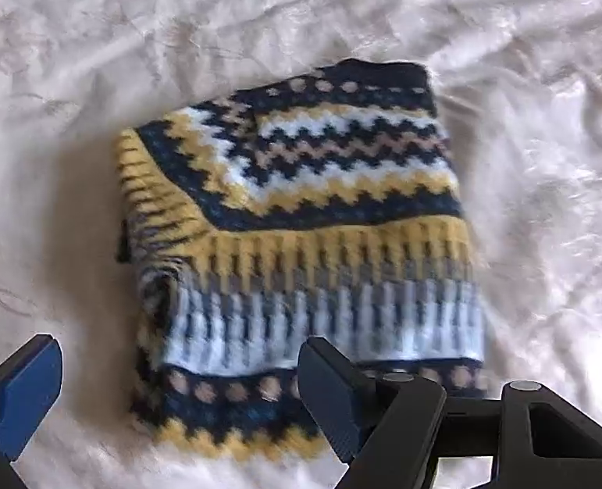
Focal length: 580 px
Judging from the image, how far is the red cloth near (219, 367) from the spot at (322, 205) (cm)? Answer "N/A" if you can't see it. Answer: N/A
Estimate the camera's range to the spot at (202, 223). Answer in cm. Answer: ~33.6 centimeters
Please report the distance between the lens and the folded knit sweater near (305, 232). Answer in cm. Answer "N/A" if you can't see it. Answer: ~34.3 centimeters
